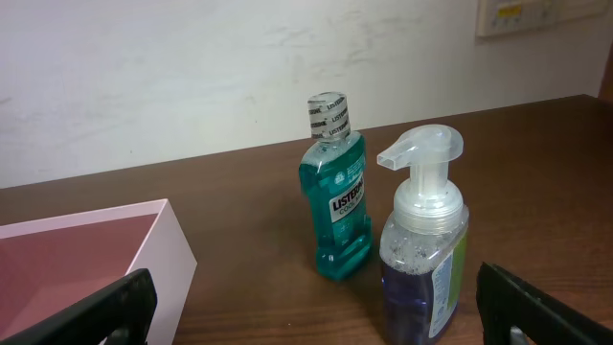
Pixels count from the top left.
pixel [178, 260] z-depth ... 32 centimeters
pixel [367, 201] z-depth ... 41 centimeters
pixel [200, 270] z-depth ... 35 centimeters
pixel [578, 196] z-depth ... 36 centimeters
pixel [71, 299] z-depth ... 34 centimeters
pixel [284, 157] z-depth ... 57 centimeters
